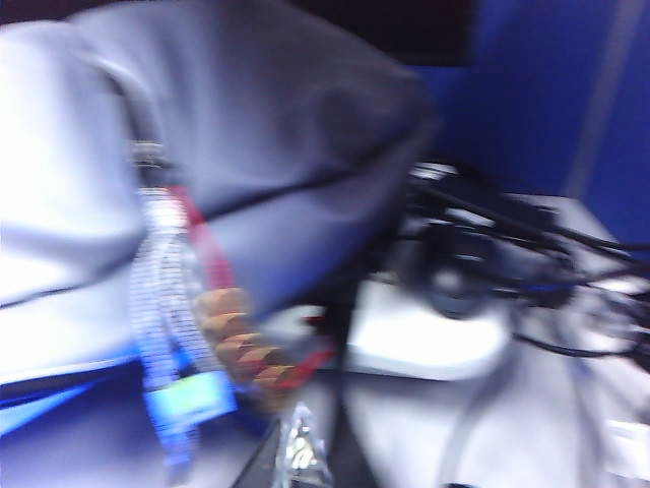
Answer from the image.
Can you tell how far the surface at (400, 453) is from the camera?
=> 28.1 cm
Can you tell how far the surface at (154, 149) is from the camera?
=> 25.6 cm
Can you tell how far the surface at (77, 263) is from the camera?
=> 24.7 cm
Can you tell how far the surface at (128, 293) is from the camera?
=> 23.8 cm
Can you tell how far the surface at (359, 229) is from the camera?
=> 27.4 cm
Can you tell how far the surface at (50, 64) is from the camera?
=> 30.5 cm
